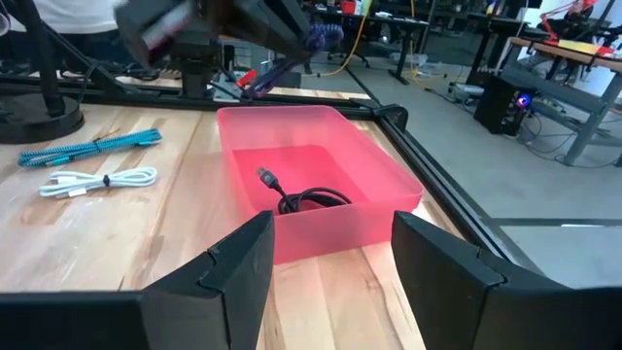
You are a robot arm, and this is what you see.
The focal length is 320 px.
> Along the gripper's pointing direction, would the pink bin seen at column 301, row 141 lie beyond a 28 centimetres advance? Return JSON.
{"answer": true}
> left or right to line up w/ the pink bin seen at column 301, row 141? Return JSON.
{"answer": "left"}
